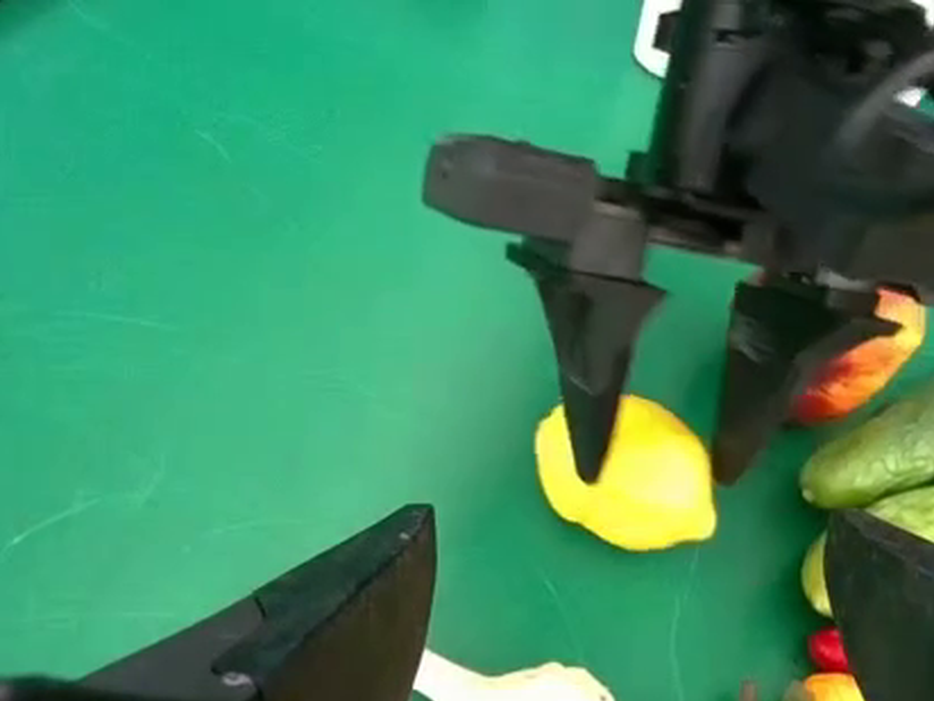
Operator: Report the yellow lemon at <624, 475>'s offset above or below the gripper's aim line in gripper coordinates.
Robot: 5.2 cm down
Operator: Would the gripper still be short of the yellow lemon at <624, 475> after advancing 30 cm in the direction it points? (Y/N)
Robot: N
